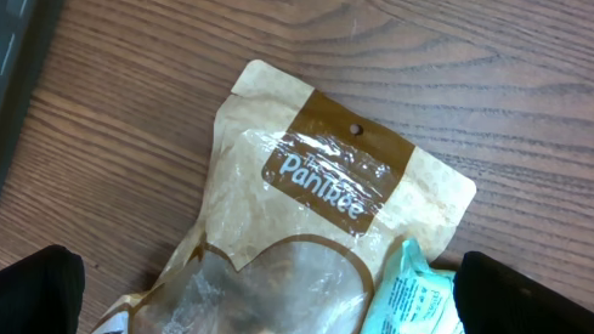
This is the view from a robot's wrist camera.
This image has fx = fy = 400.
Operator: Say how far the tool tip is from the brown Panitee snack pouch. (in inches)
Robot: 5 inches
